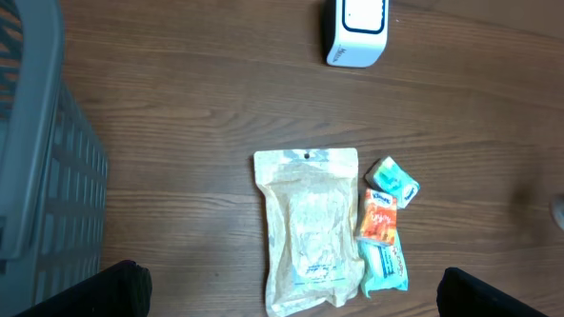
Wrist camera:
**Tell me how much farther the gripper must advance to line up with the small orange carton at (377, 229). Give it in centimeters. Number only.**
28.5

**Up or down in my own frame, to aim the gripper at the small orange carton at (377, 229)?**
down

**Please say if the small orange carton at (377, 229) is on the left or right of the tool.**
right

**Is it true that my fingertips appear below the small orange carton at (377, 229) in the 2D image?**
yes

